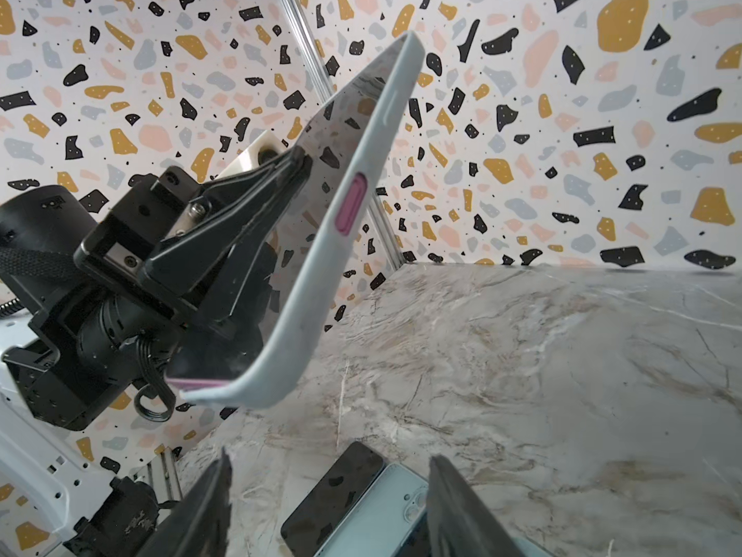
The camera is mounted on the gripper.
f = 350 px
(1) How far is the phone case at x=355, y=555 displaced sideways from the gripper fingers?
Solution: For the phone case at x=355, y=555: 3.1 centimeters to the right.
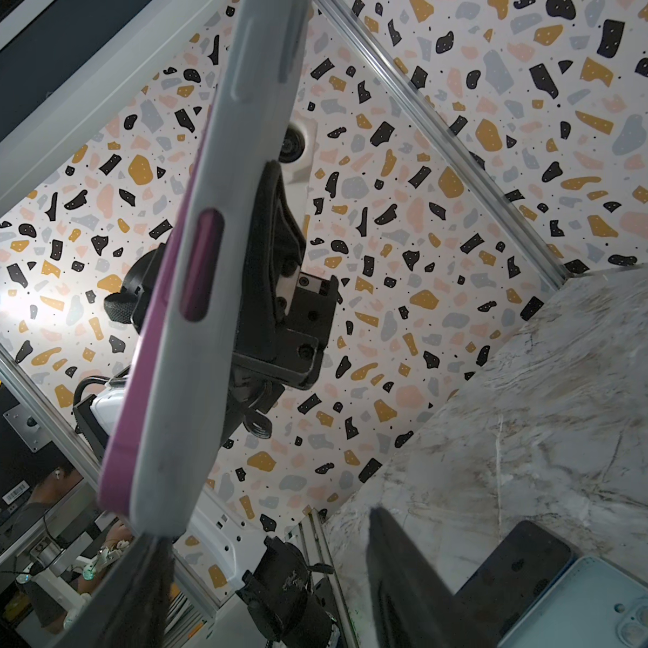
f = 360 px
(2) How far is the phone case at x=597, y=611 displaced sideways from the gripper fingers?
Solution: For the phone case at x=597, y=611: 27.8 centimeters to the right.
